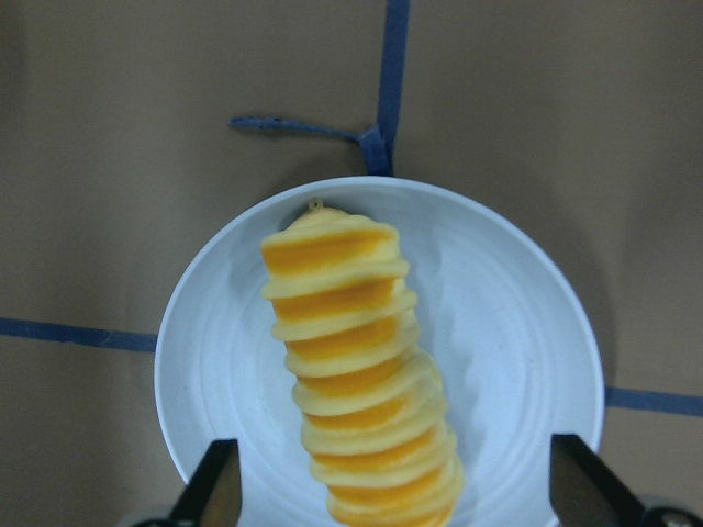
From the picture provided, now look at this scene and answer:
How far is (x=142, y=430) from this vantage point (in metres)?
0.280

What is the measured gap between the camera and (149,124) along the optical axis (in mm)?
242

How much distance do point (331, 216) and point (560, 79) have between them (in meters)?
0.111

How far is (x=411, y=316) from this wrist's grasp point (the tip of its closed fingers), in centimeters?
6.7

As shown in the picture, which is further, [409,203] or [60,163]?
[60,163]

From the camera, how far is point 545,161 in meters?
0.220

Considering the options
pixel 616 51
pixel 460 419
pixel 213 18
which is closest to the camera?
pixel 616 51

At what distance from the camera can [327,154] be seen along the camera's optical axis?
0.233 meters

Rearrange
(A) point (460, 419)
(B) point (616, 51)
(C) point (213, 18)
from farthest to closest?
(A) point (460, 419) > (C) point (213, 18) > (B) point (616, 51)

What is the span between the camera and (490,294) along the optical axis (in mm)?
232

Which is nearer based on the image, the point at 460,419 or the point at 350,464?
the point at 350,464

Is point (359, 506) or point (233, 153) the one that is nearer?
point (359, 506)

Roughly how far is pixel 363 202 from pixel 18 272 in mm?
191

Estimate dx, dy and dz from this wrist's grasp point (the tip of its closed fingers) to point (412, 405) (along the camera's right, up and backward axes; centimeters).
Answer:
(1.2, -0.1, -5.0)

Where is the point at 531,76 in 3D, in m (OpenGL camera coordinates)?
(0.074, 0.078, -0.214)

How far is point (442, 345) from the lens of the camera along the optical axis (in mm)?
244

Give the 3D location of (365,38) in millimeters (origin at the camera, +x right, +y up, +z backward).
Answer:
(5, 97, -220)

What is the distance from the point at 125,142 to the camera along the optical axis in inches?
9.68

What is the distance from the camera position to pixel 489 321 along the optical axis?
236 millimetres

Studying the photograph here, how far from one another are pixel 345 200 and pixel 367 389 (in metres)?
0.079

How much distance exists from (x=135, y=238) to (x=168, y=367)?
0.220ft

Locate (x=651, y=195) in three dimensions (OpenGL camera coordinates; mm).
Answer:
(127, 29, -217)

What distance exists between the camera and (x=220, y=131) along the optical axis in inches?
9.37

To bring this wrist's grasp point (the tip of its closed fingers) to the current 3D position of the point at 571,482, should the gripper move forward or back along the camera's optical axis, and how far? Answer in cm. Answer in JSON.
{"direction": "back", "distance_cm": 3.0}

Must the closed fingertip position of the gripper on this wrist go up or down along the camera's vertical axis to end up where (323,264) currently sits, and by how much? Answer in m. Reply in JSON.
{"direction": "up", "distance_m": 0.057}

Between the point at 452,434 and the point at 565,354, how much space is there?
61 mm

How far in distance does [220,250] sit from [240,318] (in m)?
0.043
